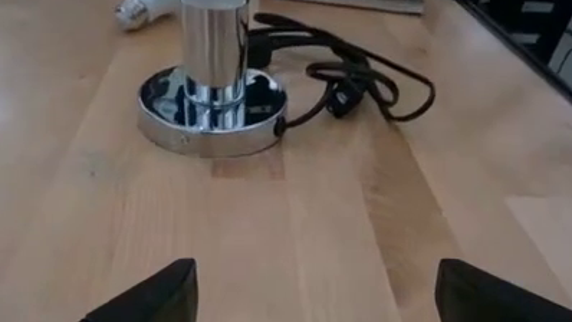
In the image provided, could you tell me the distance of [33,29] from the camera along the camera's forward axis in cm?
43.1

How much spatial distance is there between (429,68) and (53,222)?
345 mm

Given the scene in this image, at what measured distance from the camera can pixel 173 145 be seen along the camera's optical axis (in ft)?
0.957

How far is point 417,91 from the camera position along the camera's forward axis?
0.398 meters

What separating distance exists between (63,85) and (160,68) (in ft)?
0.251

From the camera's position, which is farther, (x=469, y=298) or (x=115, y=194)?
(x=115, y=194)

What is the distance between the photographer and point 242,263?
221 mm

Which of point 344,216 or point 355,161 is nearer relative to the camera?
point 344,216

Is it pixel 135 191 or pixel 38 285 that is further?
pixel 135 191

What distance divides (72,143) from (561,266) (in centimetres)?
29.0

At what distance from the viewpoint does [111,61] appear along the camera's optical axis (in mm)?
391

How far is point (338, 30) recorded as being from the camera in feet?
1.628

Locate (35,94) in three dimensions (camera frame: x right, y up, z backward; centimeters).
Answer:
(-18.3, 4.9, -33.8)

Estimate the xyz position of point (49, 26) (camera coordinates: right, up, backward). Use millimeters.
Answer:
(-221, 125, -437)

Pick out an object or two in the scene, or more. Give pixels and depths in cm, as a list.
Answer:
- socket (213, 72): 29.0 cm

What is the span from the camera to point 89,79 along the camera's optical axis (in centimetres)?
36.2

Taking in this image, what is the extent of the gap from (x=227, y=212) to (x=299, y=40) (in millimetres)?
216

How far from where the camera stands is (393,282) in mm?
219
